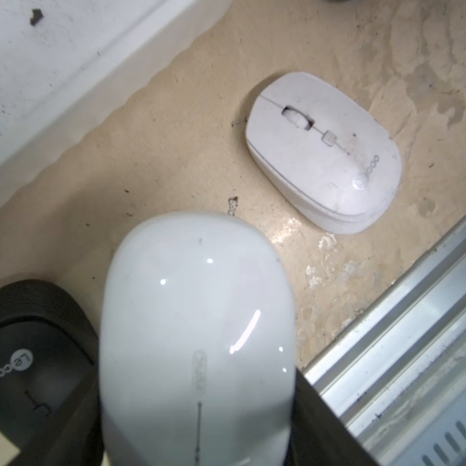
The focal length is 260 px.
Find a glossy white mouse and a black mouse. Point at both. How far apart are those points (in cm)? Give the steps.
Glossy white mouse: at (195, 323), depth ≈ 7.4 cm
Black mouse: at (25, 354), depth ≈ 12.0 cm
Offset across the image ≈ 8.4 cm
Depth offset = 12.0 − 7.4 = 4.6 cm
Total distance = √(offset across the image² + depth offset²) = √(8.4² + 4.6²) = 9.6 cm
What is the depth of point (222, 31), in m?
0.149
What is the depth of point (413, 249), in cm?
17.4
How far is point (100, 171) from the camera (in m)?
0.147
